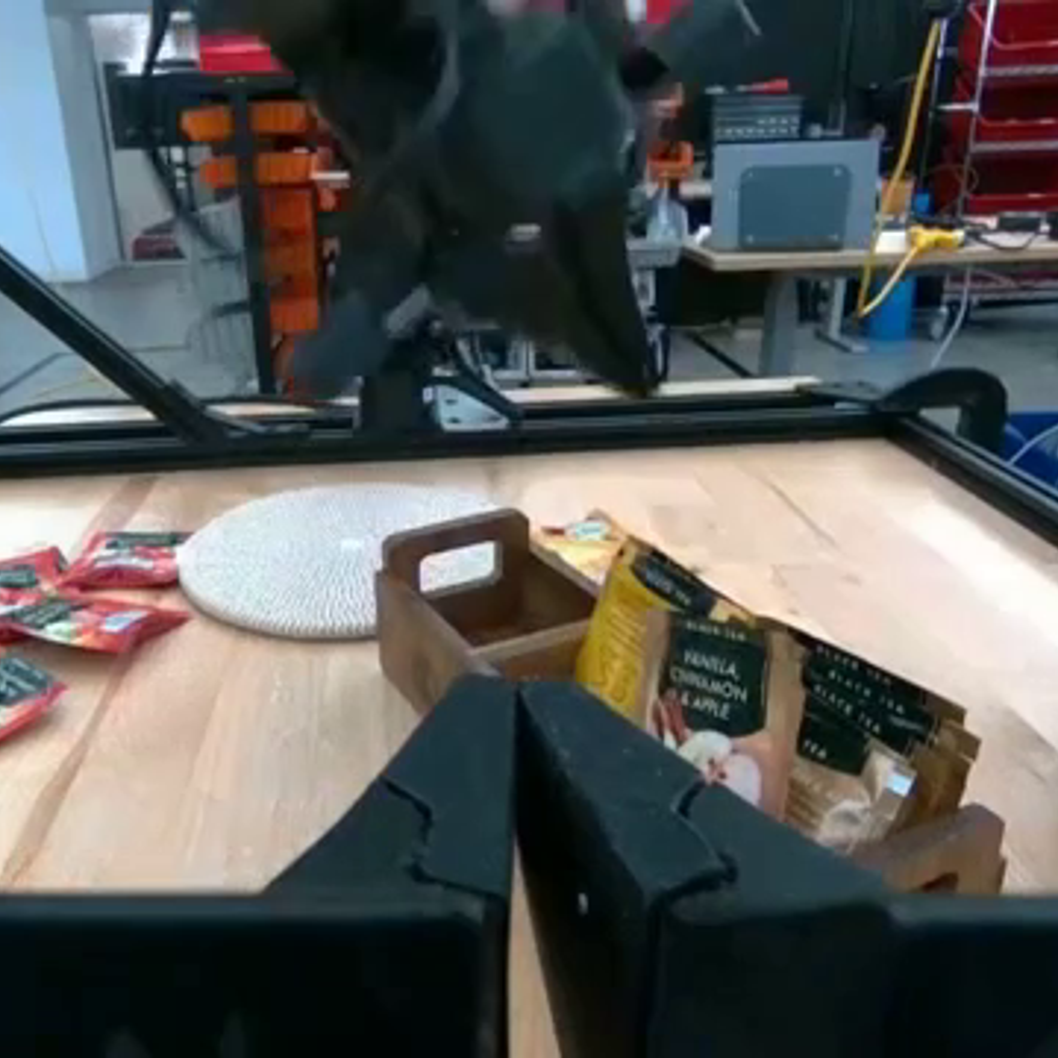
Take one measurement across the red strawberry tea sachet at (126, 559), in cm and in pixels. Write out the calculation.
Physical span ≈ 5.9 cm
Endpoints: (74, 559), (174, 559)
Span in the image = 174 - 74 = 100 px
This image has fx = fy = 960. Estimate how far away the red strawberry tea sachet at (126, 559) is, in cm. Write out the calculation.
Distance = focal length × physical span / span in the image = 960 × 5.9 / 100 = 56.6 cm
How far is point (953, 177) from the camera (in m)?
3.391
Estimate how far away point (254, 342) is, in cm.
286.0
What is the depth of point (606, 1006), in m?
0.072
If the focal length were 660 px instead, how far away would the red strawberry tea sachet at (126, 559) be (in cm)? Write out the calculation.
Distance = focal length × physical span / span in the image = 660 × 5.9 / 100 = 38.9 cm
